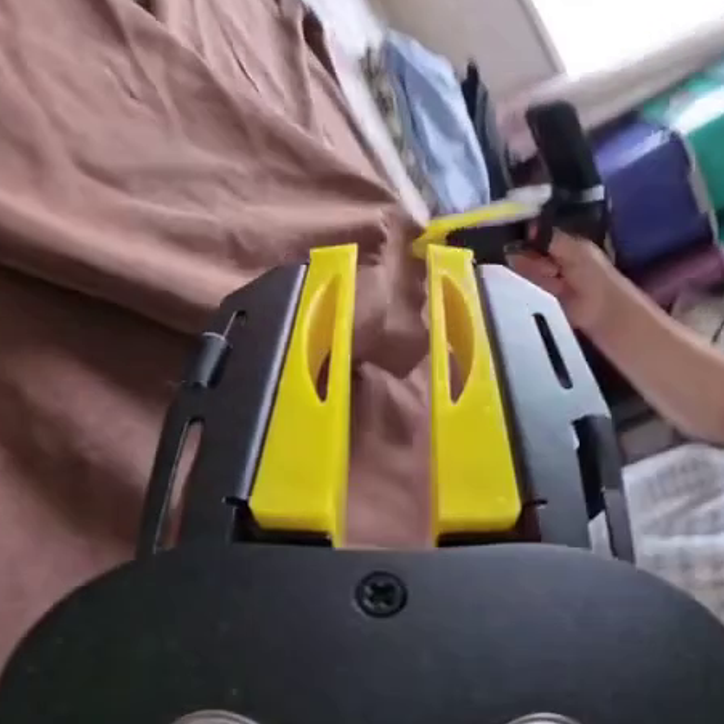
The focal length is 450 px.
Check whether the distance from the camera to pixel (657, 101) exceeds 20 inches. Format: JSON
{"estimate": true}
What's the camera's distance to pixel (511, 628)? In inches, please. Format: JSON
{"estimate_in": 2.0}
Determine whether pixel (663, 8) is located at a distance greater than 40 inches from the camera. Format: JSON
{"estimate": true}
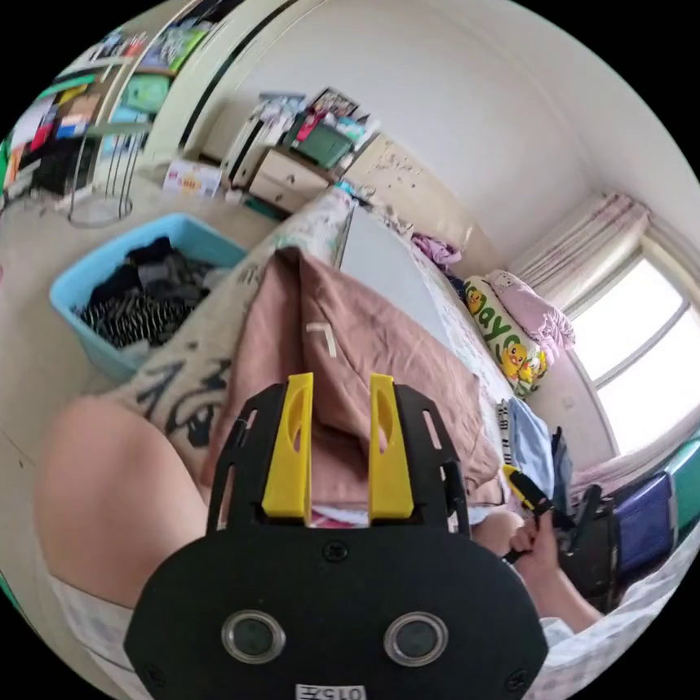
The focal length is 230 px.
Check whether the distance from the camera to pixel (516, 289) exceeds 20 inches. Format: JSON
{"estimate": true}
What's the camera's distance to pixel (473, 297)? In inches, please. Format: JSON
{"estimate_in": 67.8}
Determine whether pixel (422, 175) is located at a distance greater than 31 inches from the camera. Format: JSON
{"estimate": true}
